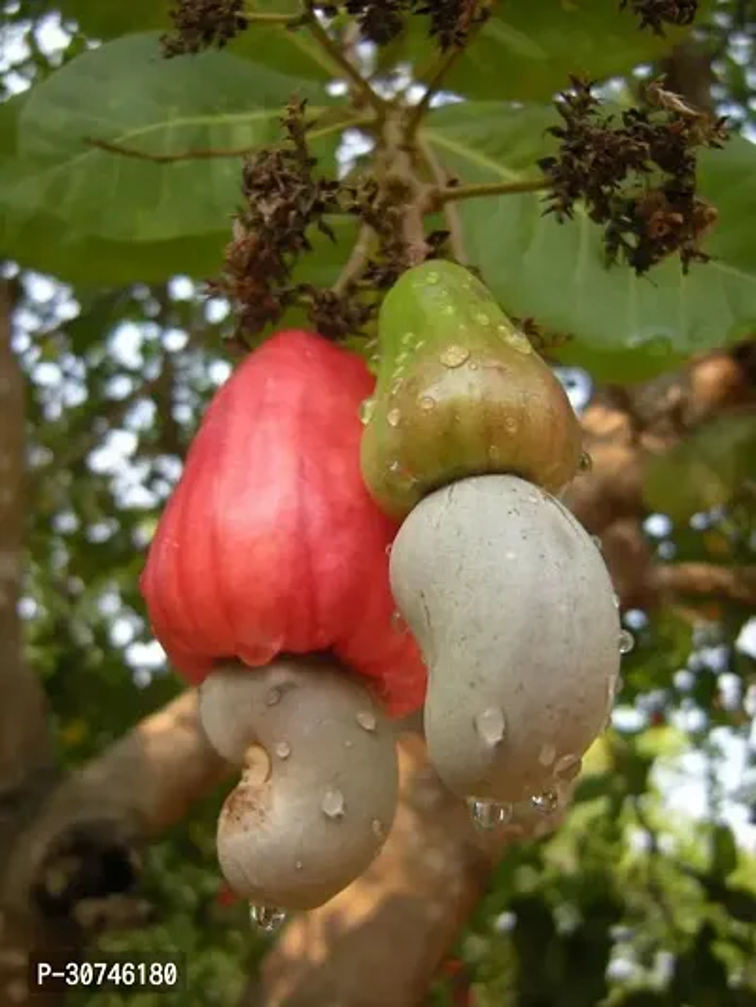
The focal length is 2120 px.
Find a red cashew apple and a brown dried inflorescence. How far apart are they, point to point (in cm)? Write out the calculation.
Red cashew apple: pixel (288, 620), depth ≈ 26.1 cm
Brown dried inflorescence: pixel (274, 225), depth ≈ 28.3 cm
Gap in the image plane ≈ 5.2 cm
Depth gap = 28.3 - 26.1 = 2.2 cm
Total distance = sqrt(gap in the image plane^2 + depth gap^2) = sqrt(5.2^2 + 2.2^2) = 5.6 cm
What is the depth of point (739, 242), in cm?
35.0
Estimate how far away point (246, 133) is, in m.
0.36
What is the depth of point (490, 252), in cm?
35.3
